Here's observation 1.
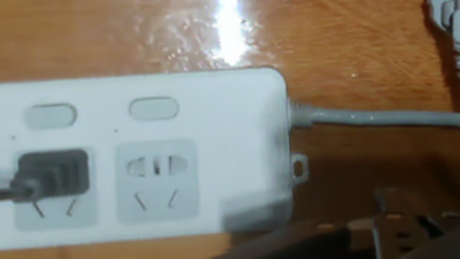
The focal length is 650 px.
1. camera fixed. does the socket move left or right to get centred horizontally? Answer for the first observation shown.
right
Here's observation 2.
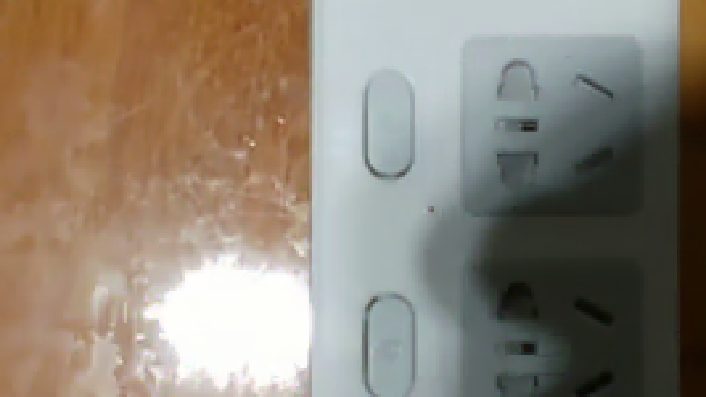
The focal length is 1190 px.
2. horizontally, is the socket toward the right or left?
right
